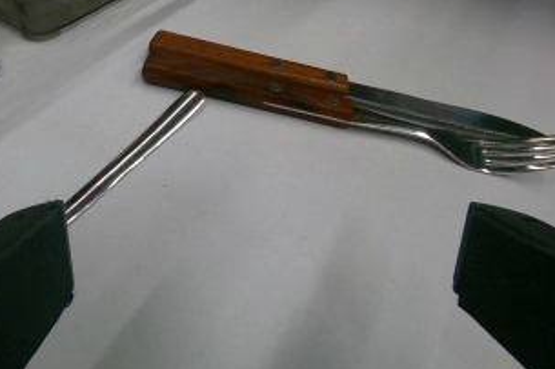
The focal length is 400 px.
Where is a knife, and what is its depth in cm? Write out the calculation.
Location: (272, 84)
Opposite edges: (150, 54), (495, 137)
Size in pixels = sqrt((495 - 150)^2 + (137 - 54)^2) = 355 px
Physical size ≈ 16.6 cm
Depth = focal length * physical size / size in pixels = 400 * 16.6 / 355 = 18.7 cm
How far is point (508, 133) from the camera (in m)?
0.185
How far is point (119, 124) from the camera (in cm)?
16.4
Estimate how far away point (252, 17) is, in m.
0.232
